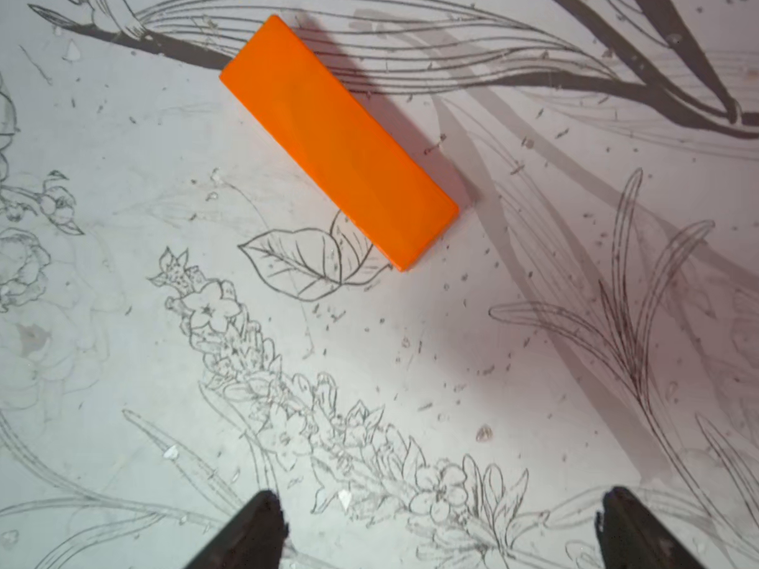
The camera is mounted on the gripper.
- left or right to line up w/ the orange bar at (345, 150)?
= left
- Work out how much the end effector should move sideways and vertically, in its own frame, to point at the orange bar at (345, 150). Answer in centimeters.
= left by 3.4 / up by 6.0
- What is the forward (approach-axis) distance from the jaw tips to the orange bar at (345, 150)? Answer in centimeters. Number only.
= 8.2
